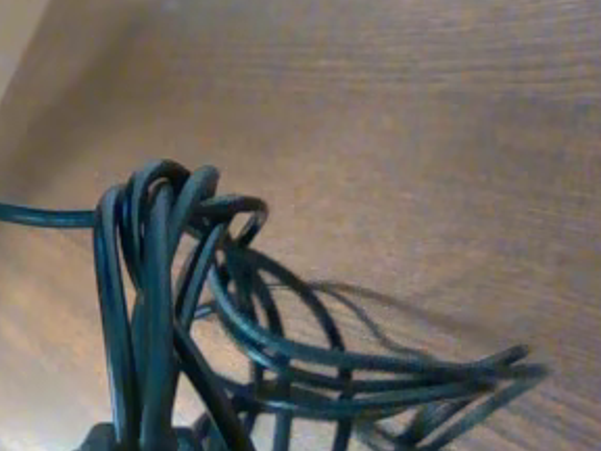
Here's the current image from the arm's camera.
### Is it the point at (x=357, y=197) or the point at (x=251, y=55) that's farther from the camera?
the point at (x=251, y=55)

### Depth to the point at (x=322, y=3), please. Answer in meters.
around 0.50 meters

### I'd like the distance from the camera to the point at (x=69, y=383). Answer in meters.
around 0.52 meters

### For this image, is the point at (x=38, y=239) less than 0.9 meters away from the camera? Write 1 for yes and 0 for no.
1

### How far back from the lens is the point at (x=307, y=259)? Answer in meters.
around 0.41 meters

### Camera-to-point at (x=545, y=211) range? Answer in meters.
around 0.33 meters

